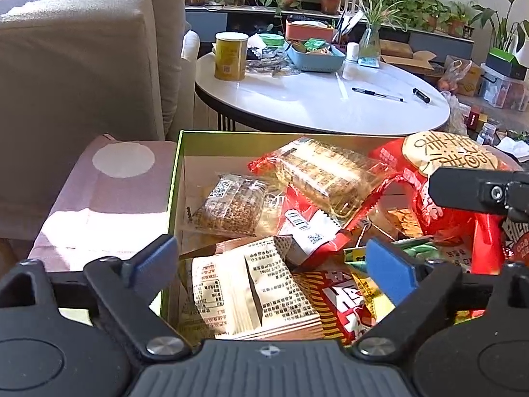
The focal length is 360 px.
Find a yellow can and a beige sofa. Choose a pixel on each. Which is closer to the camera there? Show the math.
Yellow can: pixel (230, 56), depth ≈ 86.9 cm
Beige sofa: pixel (29, 51), depth ≈ 35.7 cm
Compare the depths: 35.7 < 86.9
Closer: beige sofa
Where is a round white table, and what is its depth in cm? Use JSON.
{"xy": [318, 109], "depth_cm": 78.7}
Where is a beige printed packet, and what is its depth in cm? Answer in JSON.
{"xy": [241, 292], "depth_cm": 16.5}
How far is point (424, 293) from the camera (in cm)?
8.1
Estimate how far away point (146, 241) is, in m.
0.27
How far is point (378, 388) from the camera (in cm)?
4.9
